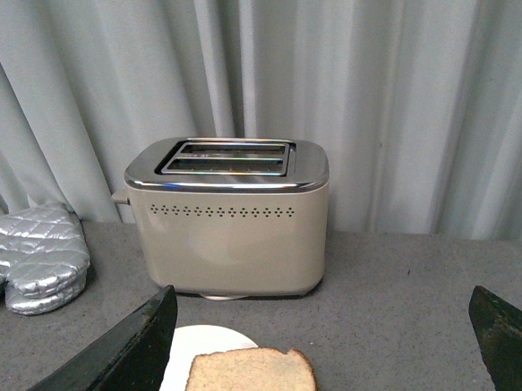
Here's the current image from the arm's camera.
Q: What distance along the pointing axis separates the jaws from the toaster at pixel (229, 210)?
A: Around 28.4 cm.
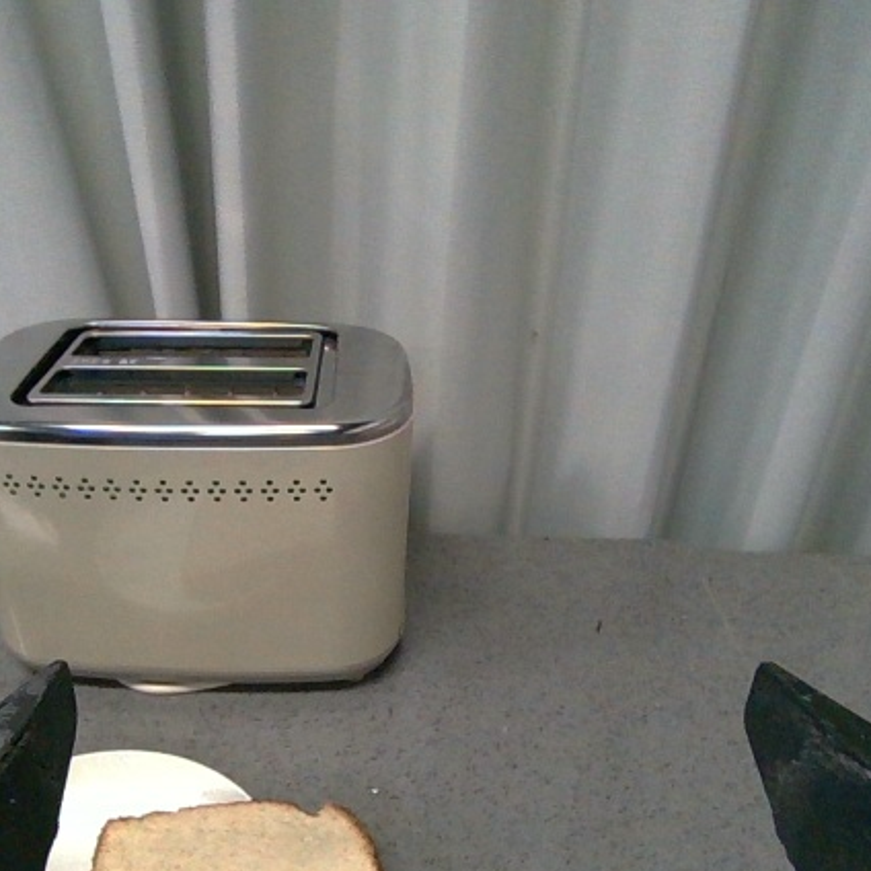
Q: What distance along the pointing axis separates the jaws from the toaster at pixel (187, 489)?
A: Around 28.4 cm.
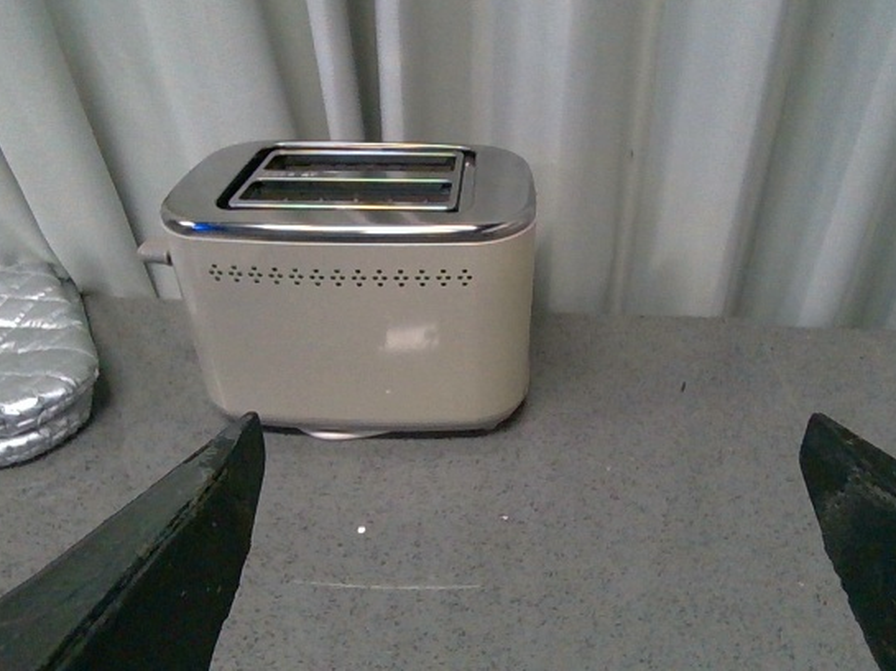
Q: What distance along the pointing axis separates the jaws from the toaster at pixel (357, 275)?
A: Around 28.4 cm.
